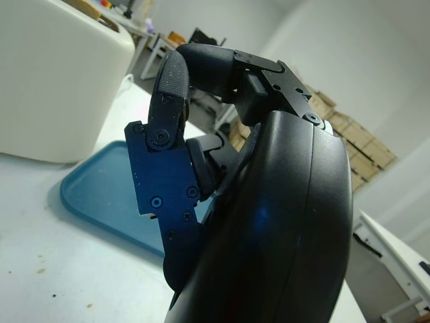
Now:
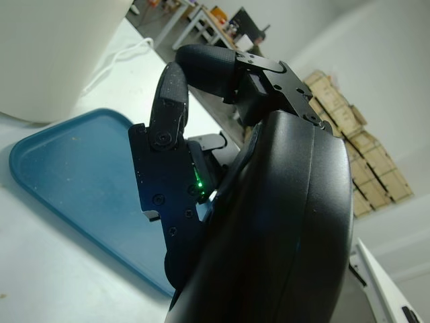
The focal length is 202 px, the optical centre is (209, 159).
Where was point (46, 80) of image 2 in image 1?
[77, 124]
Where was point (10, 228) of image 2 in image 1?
[78, 250]
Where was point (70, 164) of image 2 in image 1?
[105, 191]
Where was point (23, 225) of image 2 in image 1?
[87, 246]
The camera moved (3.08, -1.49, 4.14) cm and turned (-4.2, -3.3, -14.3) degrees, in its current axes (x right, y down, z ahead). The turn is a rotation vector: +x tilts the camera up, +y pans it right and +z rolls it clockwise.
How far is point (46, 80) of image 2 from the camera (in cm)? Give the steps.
Same point in image 1: (77, 124)
Lens distortion: small
Corrected for the turn = (77, 124) rotated by (4.2, 3.3, 14.3) degrees = (105, 80)
Disparity in x = 105 - 46 = 59 px
Pixels from centre = 105 - 209 = -104 px
Depth = (focal length × move right - pixels from centre × move ahead) / disparity = (202 × 3.08 - (-104) × 4.14) / 59 = (622.16 - (-430.56)) / 59 = 1052.72 / 59 = 17.8 cm
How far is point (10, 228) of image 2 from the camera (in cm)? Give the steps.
Same point in image 1: (78, 250)
Lens distortion: too large to triangulate
Estimated depth ≈ 15.3 cm
